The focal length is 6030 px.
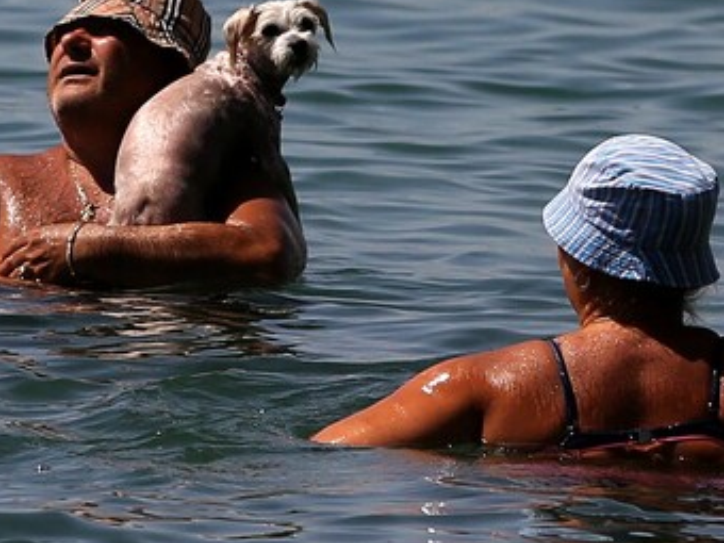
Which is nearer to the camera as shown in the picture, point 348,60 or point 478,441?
point 478,441

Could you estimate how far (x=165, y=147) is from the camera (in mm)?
17567

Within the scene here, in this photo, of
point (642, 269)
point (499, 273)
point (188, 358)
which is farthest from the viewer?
point (499, 273)

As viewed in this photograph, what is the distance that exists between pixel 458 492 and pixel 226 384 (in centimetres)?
256

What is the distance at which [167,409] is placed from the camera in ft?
48.6

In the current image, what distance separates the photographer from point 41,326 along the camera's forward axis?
16930 mm

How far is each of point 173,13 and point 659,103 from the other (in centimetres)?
704

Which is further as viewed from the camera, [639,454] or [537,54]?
[537,54]

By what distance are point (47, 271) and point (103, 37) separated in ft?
3.17

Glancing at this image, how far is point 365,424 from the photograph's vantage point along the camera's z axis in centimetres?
1332

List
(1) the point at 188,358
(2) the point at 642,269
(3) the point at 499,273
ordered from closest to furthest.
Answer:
(2) the point at 642,269
(1) the point at 188,358
(3) the point at 499,273

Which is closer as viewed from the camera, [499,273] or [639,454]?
[639,454]

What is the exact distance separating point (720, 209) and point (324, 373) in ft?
19.4

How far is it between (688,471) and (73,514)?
4.36ft

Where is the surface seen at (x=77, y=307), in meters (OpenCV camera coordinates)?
(-0.82, 0.10, 17.38)

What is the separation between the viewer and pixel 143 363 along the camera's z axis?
1596 centimetres

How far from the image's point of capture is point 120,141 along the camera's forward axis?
1840cm

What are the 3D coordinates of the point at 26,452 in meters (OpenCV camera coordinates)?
(-0.78, 0.42, 14.03)

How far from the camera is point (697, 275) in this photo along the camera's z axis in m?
12.8

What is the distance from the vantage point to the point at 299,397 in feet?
50.5

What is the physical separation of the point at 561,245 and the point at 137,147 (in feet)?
15.9

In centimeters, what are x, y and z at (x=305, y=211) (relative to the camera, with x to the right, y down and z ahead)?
(-20, -22, 2178)

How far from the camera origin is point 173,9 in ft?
60.8
